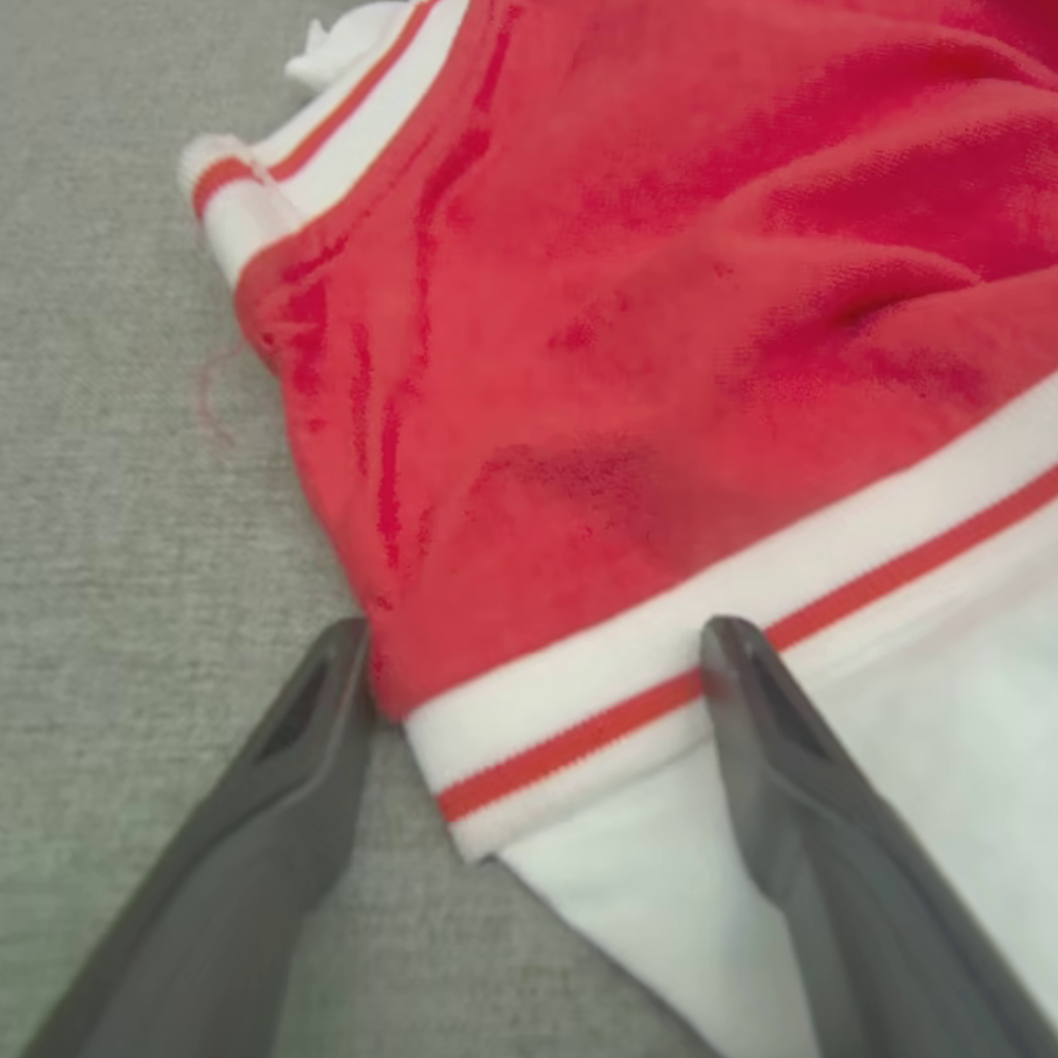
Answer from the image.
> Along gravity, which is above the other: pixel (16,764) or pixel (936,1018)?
It's pixel (936,1018).
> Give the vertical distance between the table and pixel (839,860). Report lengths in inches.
It's 0.8in up.
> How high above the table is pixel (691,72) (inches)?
Its height is 0.7in.
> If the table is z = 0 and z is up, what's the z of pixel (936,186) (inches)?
It's 0.7in up.
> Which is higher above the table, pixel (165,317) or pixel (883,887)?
It's pixel (883,887).
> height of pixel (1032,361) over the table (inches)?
It's 0.7in up.
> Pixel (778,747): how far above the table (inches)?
It's 0.6in up.
